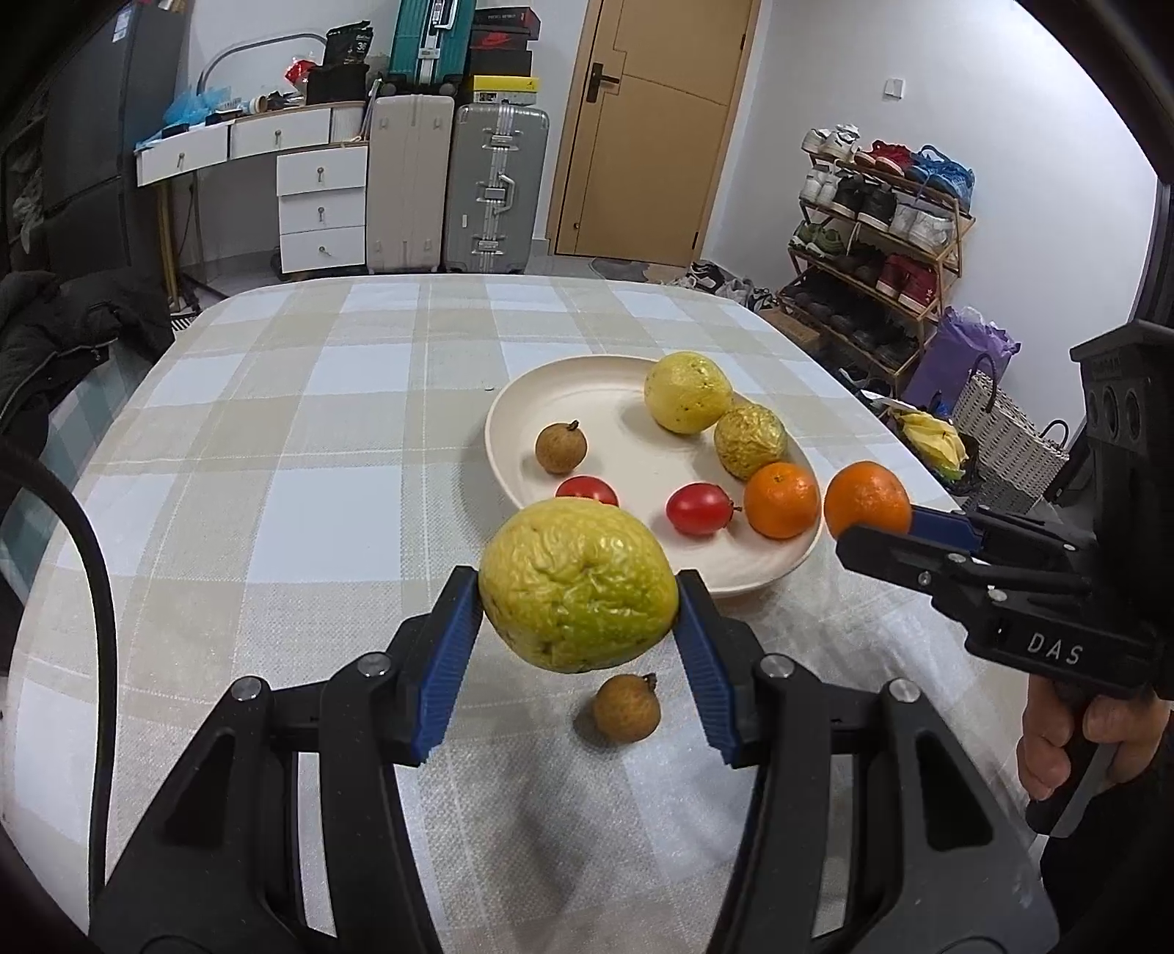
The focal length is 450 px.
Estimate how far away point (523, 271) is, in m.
1.96
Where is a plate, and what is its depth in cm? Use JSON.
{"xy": [646, 461], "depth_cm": 31.2}
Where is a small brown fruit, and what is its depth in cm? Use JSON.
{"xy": [625, 707], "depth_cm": 15.8}
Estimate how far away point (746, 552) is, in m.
0.26
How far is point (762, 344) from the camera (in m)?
0.56
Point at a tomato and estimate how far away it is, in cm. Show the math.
Location: (698, 508)
Edges: (688, 485), (712, 534)
Size in pixels = sqrt((712 - 688)**2 + (534 - 485)**2) = 55 px
Actual size ~ 3.2 cm
Distance from the camera = focal length * actual size / size in pixels = 450 * 3.2 / 55 = 26.2 cm
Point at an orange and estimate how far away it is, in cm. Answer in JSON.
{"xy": [780, 501], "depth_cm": 25.2}
